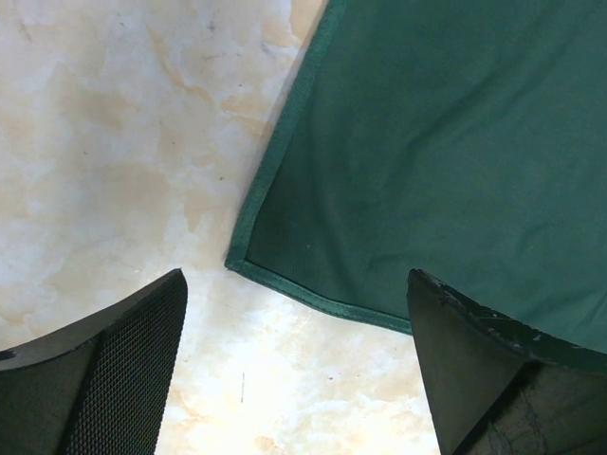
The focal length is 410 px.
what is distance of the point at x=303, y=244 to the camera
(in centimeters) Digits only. 19.9
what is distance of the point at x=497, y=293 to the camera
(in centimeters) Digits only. 23.5
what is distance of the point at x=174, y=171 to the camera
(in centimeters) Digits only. 17.6
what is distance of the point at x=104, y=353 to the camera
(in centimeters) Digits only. 8.5
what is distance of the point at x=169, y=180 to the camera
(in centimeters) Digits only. 17.7
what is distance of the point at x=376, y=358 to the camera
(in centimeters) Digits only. 23.3
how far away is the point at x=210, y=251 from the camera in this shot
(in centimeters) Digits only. 19.1
